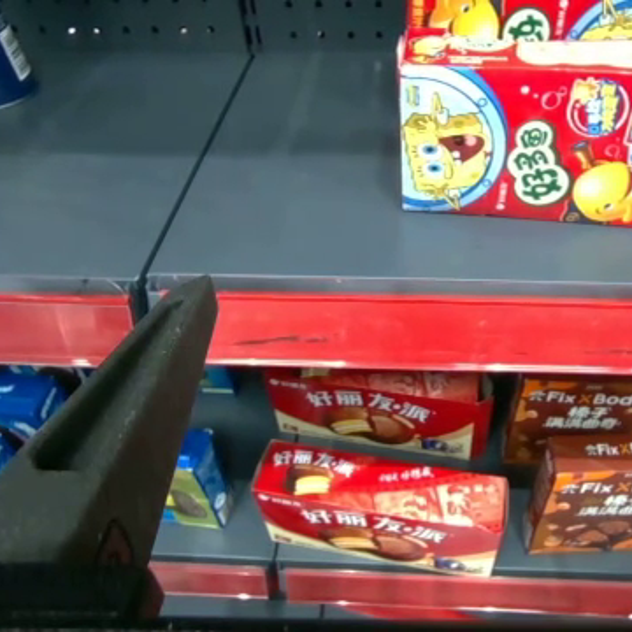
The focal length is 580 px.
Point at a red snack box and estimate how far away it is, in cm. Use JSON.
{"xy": [560, 123], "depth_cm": 30.2}
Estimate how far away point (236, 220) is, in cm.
33.8
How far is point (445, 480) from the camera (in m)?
0.64
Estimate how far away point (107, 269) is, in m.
0.31
